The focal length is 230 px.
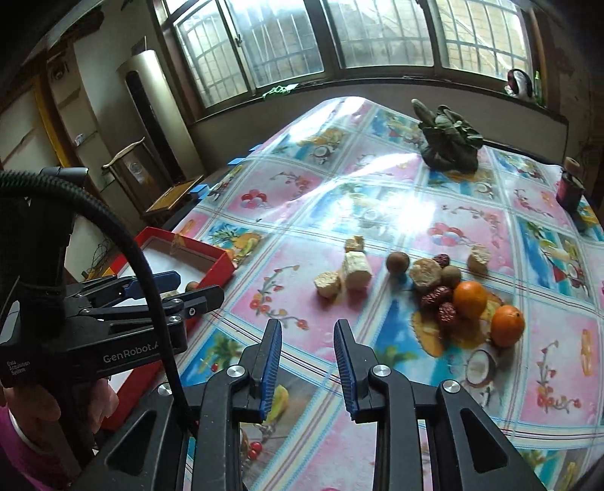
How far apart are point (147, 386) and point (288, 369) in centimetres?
16.2

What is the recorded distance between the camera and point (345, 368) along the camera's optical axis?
8.0cm

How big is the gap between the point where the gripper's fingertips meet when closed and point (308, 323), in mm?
81

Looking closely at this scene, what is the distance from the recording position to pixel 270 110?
4.190 ft

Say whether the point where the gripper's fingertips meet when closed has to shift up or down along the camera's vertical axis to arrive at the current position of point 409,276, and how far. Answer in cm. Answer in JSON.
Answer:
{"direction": "up", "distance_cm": 2.9}

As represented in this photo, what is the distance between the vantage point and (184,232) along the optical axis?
373 millimetres

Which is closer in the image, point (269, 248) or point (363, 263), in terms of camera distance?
point (363, 263)

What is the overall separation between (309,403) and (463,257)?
0.210 m

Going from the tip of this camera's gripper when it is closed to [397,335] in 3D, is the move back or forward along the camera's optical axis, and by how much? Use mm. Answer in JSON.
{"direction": "forward", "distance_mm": 50}

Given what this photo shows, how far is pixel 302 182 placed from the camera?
37.7 cm

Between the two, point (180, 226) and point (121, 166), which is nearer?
point (180, 226)

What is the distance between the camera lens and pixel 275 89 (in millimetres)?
1138

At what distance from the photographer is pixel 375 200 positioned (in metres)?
0.308

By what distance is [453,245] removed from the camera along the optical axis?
8.75 inches

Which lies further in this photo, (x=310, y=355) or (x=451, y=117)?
(x=451, y=117)

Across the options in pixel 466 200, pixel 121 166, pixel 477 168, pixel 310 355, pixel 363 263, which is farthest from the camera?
pixel 121 166

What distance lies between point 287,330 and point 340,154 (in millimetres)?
340

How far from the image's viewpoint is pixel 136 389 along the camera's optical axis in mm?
171

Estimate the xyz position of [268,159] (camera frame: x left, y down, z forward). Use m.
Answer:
(0.067, -0.207, 0.406)

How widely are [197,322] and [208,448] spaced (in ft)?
0.725

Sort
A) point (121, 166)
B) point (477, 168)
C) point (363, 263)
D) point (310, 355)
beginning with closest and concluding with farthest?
point (310, 355) → point (363, 263) → point (477, 168) → point (121, 166)

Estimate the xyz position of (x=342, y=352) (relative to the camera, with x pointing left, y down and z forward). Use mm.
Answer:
(-15, 34, 88)

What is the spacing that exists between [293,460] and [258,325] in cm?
13.1

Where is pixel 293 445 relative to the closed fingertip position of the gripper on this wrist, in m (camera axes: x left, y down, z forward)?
(0.009, 0.095, 0.008)

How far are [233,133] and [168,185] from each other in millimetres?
687

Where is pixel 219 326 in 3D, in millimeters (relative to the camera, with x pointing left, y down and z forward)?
(89, 62, 229)

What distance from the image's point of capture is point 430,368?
152 mm
